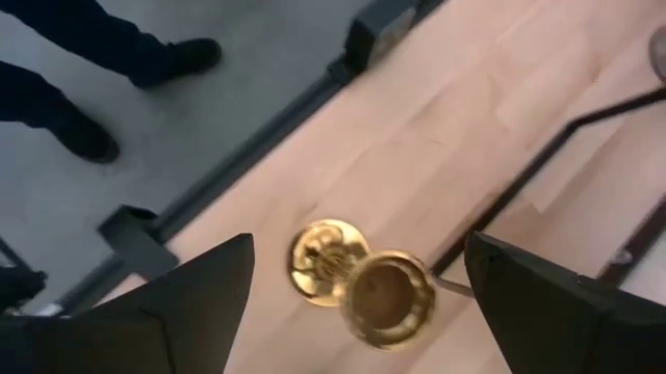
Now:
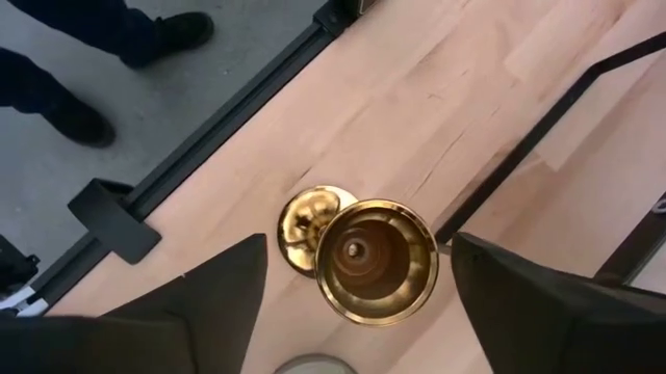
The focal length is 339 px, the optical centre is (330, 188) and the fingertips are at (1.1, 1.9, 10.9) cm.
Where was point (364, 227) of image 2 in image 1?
[380, 270]
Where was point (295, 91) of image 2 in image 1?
[307, 134]
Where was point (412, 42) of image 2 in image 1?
[414, 92]
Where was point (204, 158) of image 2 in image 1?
[221, 190]
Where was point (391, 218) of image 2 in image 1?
[402, 265]
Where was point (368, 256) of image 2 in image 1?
[381, 293]
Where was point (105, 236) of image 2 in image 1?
[129, 258]
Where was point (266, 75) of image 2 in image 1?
[282, 118]
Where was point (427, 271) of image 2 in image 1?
[429, 308]
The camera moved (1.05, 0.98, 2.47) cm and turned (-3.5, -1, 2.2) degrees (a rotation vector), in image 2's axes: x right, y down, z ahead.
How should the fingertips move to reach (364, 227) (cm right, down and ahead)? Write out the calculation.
Match in image 1: (380, 270)
Lens distortion: small
With the camera's turn undone = (380, 270) rotated by (3.5, 1, -2.2) degrees = (388, 247)
Disparity in x = 388 − 364 = 24 px
Pixels from centre = 388 − 330 = 58 px
Depth = (focal length × move right − pixels from centre × move ahead) ÷ disparity = (339 × 1.05 − 58 × 2.47) ÷ 24 = (355.95 − 143.26) ÷ 24 = 212.69 ÷ 24 = 8.9 cm
Right of the camera = (x − centre x) × depth ÷ focal length = (364 − 330) × 8.9 ÷ 339 = 0.9 cm
Down from the camera = (y − centre y) × depth ÷ focal length = (227 − 188) × 8.9 ÷ 339 = 1.0 cm
Offset = (right, down, depth) − fingertips = (0.9, 1.0, 8.9) − (1.1, 1.9, 10.9) = (-0.2, -0.9, -2.0) cm
Between the fingers? maybe
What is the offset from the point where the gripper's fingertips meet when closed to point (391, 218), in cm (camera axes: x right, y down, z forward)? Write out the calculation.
Match in image 1: (402, 265)
Lens distortion: small
With the camera's turn undone = (402, 265) rotated by (3.5, 1, -2.2) degrees = (410, 241)
Disparity in y = 241 − 218 = 23 px
Pixels from centre = 241 − 188 = 53 px
Depth = (focal length × move down − pixels from centre × move ahead) ÷ disparity = (339 × 0.98 − 53 × 2.47) ÷ 23 = (332.22 − 130.91) ÷ 23 = 201.31 ÷ 23 = 8.8 cm
Right of the camera = (x − centre x) × depth ÷ focal length = (391 − 330) × 8.8 ÷ 339 = 1.6 cm
Down from the camera = (y − centre y) × depth ÷ focal length = (218 − 188) × 8.8 ÷ 339 = 0.8 cm
Offset = (right, down, depth) − fingertips = (1.6, 0.8, 8.8) − (1.1, 1.9, 10.9) = (0.5, -1.1, -2.1) cm
Between the fingers? maybe
